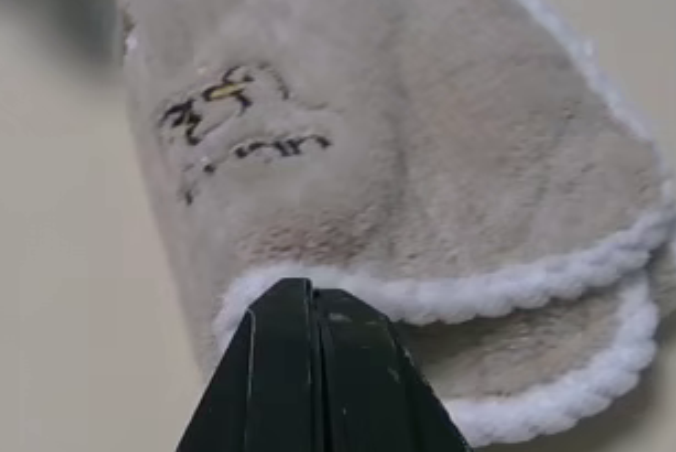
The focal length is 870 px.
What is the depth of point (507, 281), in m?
0.18
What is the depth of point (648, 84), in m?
0.27
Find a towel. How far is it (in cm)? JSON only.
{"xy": [384, 126], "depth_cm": 21.0}
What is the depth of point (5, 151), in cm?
26.7
